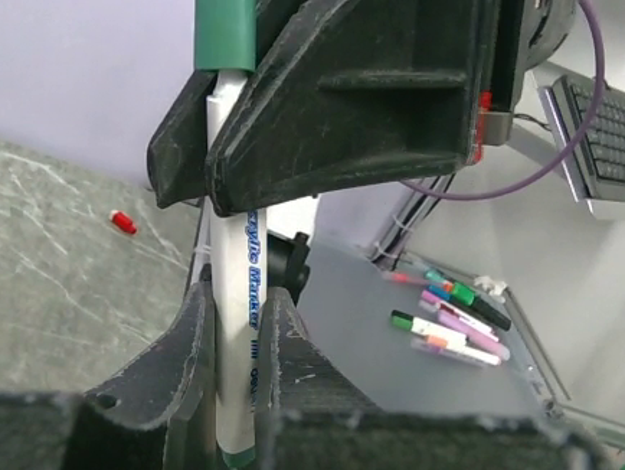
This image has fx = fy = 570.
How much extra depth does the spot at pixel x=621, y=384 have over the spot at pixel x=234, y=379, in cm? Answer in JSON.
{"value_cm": 117.5}

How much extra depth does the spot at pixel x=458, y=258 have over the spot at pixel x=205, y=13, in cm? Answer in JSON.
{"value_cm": 95.5}

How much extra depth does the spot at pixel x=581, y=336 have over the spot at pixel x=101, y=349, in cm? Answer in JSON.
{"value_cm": 67.8}

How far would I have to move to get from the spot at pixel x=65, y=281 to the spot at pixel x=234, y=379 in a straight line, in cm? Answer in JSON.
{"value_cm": 51.2}

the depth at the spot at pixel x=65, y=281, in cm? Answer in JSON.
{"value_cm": 57.2}

